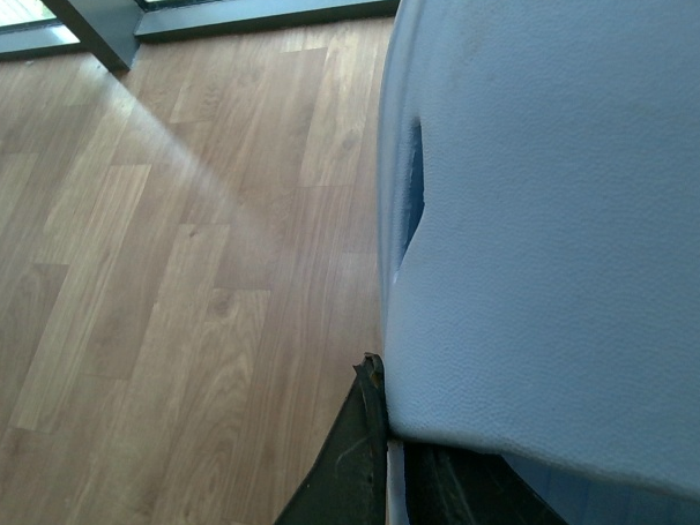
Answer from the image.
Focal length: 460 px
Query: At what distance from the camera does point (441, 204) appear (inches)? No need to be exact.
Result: 3
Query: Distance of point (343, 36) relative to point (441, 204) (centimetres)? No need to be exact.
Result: 90
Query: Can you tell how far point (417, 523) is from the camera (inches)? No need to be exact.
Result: 3
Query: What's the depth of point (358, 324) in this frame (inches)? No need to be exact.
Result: 25
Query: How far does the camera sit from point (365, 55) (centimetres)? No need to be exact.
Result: 84
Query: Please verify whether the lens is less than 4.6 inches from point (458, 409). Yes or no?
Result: yes
